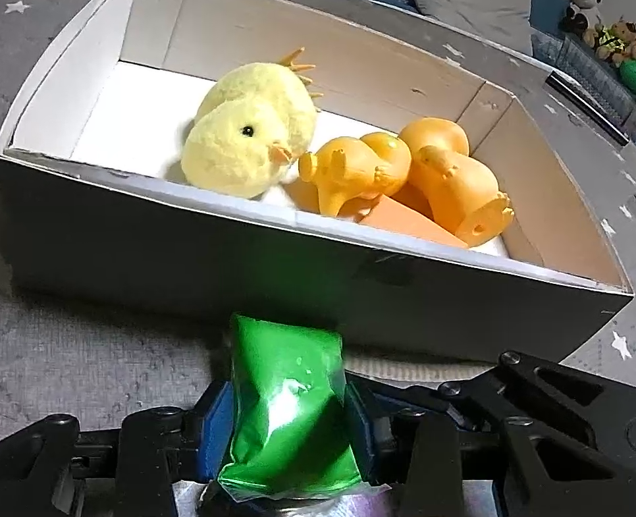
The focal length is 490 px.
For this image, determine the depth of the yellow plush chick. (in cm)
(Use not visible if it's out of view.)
21.1
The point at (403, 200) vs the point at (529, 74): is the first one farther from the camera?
No.
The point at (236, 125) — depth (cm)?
21.0
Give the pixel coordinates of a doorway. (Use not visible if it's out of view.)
not visible
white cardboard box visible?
Yes.
